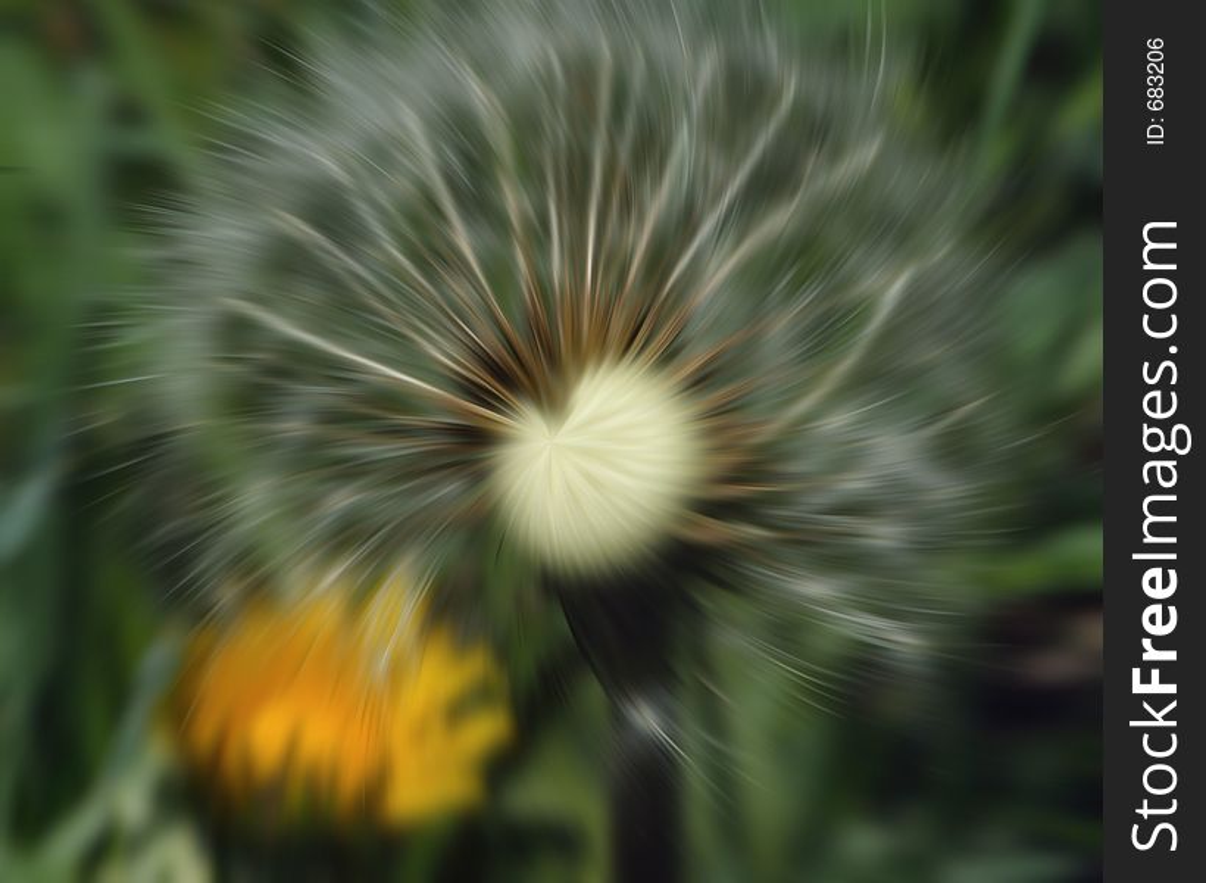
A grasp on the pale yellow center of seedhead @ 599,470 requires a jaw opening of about 10 millimeters.
